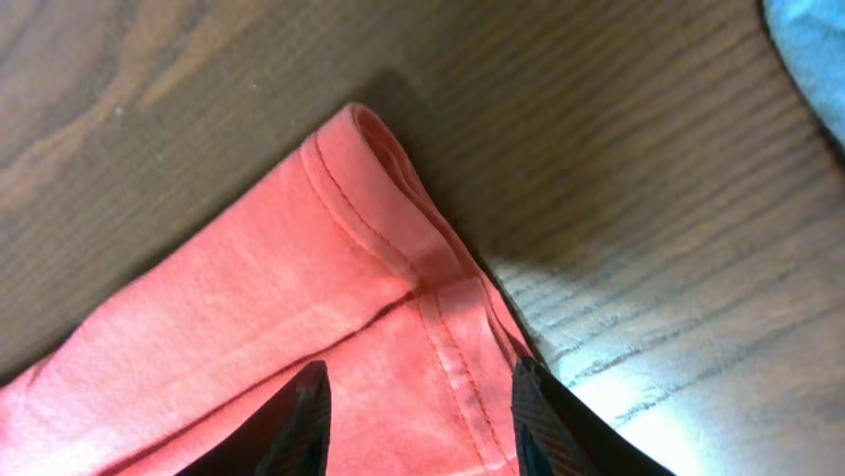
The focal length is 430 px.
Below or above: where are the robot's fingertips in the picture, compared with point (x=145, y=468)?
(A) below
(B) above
B
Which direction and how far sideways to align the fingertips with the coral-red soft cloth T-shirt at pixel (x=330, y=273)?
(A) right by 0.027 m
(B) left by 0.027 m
B
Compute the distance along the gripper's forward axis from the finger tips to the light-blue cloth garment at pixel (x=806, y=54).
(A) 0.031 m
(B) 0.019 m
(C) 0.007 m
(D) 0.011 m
A
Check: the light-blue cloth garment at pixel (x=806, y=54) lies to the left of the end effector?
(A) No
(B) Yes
A
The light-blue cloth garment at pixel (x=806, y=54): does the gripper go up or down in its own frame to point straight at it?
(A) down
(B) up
B
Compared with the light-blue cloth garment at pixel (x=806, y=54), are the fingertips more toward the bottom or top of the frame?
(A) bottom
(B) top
A
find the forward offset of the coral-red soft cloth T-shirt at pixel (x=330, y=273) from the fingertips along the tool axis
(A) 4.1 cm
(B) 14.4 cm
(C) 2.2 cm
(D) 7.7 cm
A
